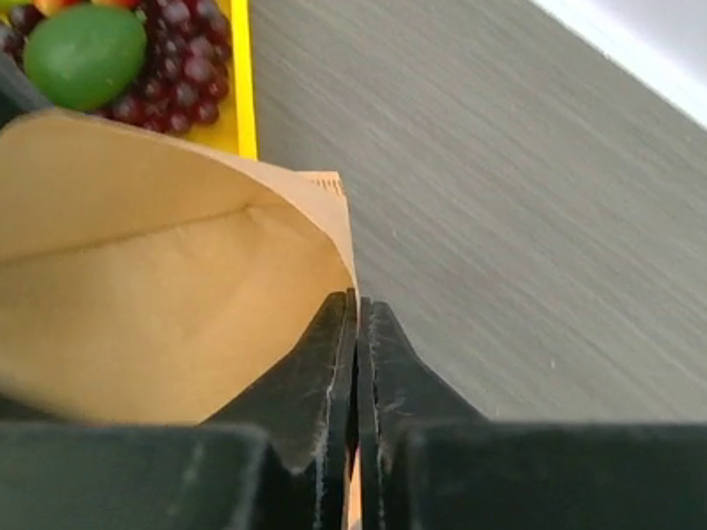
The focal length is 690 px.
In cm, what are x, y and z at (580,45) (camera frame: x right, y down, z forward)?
(20.6, -20.0, 61.2)

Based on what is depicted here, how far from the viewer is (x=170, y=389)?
0.172 meters

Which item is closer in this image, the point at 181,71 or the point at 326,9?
the point at 181,71

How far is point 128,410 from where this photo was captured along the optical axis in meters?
0.171

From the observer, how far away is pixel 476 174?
0.560 metres

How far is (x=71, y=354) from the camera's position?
17.0cm

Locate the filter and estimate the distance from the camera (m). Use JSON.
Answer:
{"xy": [136, 269], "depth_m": 0.170}

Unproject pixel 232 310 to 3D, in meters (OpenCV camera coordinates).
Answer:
(-0.029, 0.011, 0.168)

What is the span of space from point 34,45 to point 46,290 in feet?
1.147

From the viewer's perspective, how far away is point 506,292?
534 mm

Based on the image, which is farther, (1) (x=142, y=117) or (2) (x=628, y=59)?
(2) (x=628, y=59)

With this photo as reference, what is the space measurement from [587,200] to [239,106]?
291 mm

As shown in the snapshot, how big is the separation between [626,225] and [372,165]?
0.706 feet

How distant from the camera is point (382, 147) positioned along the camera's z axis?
557 millimetres

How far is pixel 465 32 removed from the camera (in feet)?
1.970

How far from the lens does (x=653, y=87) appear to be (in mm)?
607

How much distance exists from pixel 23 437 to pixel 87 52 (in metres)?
0.469
